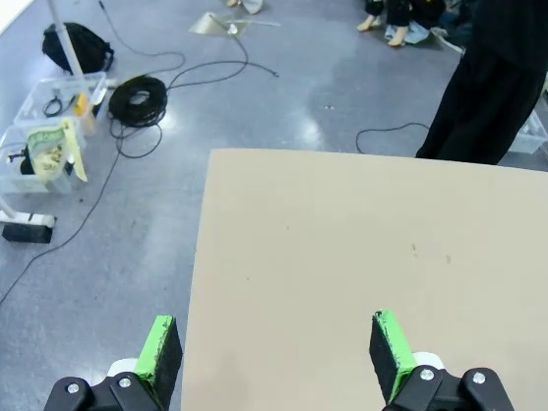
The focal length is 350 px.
Q: How far is pixel (366, 107) from me, looking through this camera (m)?
A: Along the camera's viewing axis, pixel (366, 107) is 2.10 metres out.
Q: What's the spatial distance between pixel (277, 316) and pixel (366, 107) (m)?
A: distance from pixel (277, 316) to pixel (366, 107) is roughly 1.90 metres
Q: i need the depth for pixel (382, 28)
[m]
A: In this image, the depth of pixel (382, 28) is roughly 2.66 metres.
Q: What's the camera depth reading for pixel (358, 42) (m)?
A: Pixel (358, 42) appears at a camera distance of 2.51 metres.
Q: Can you tell how far pixel (44, 264) is from the camera (m)?
A: From the viewpoint of this photo, pixel (44, 264) is 1.63 metres away.
Q: Find the depth of pixel (13, 377). [m]
A: Pixel (13, 377) has a depth from the camera of 1.31 metres.
Q: So is pixel (277, 316) further from the camera than 0.29 metres, would you say? Reply YES or NO.
A: YES
Q: Estimate the camera's range to pixel (175, 343). [m]
A: Along the camera's viewing axis, pixel (175, 343) is 0.12 metres out.
